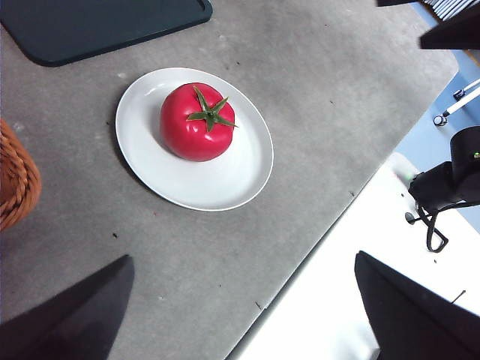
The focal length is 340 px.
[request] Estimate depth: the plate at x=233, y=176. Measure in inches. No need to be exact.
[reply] The plate at x=233, y=176 sits about 16 in away.
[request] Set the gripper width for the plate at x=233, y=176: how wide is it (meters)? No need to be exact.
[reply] Close to 0.19 m.
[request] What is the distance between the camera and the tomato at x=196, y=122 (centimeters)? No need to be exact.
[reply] It's 35 cm away.
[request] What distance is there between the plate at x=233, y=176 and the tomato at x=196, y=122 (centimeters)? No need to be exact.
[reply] It's about 9 cm.
